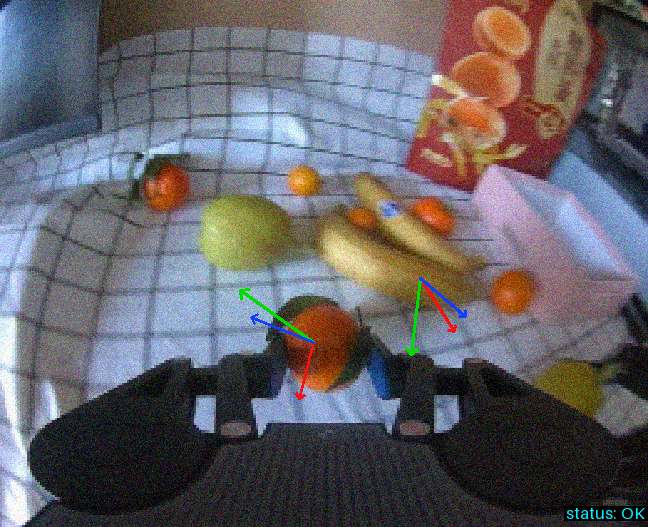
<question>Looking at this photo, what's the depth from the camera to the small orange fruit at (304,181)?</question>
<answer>I'd estimate 30 cm.</answer>
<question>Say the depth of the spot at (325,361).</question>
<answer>12 cm, roughly.</answer>
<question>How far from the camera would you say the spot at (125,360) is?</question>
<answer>17 cm.</answer>
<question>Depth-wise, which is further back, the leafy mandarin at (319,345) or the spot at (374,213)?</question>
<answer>The spot at (374,213), it's more distant.</answer>
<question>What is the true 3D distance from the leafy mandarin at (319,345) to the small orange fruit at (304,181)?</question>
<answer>About 21 cm apart.</answer>
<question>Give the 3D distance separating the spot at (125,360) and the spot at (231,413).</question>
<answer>Around 16 cm.</answer>
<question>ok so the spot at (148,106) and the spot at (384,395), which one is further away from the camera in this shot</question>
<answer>The spot at (148,106) is farther.</answer>
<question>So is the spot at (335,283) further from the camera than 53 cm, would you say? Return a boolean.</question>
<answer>false</answer>
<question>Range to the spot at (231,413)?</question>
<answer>Depth: 7 cm.</answer>
